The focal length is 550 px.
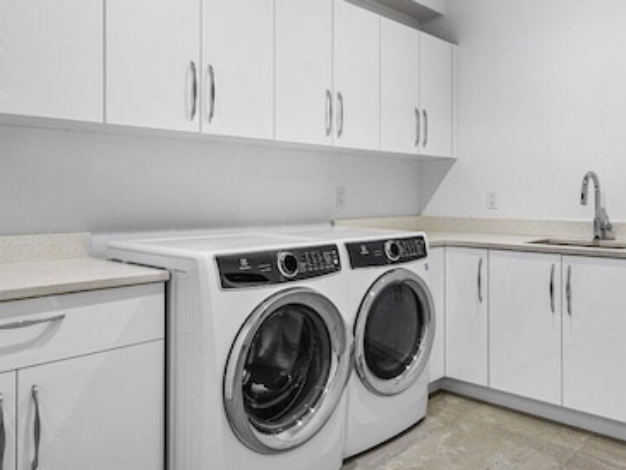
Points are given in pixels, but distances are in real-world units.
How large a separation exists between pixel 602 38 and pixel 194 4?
2160 mm

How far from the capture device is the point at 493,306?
110 inches

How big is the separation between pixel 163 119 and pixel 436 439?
71.7 inches

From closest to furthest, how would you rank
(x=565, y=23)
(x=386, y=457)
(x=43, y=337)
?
(x=43, y=337)
(x=386, y=457)
(x=565, y=23)

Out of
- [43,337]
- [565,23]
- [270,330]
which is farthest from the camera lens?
[565,23]

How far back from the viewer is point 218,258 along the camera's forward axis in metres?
1.80

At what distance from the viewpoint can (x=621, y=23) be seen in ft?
8.99

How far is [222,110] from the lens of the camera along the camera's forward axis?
7.58 feet

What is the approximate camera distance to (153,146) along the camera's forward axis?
2487 millimetres

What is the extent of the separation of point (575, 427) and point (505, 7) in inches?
95.3

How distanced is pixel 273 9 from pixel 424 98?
4.03 ft

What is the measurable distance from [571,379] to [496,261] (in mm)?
653

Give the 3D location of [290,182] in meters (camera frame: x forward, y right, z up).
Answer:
(3.04, -0.11, 0.29)

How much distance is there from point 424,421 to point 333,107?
162cm

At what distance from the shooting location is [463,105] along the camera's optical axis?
352 centimetres

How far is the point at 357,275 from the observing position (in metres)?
2.24

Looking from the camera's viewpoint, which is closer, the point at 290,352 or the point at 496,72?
the point at 290,352

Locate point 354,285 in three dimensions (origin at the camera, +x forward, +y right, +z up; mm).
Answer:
(2223, 173, -199)

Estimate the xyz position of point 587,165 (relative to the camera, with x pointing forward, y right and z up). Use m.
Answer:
(2.93, 1.55, 0.39)

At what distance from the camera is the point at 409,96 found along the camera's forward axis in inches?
126

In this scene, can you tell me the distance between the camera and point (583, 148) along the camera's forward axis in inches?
116

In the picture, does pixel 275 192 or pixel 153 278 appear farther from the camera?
pixel 275 192

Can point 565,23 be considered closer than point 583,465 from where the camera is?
No
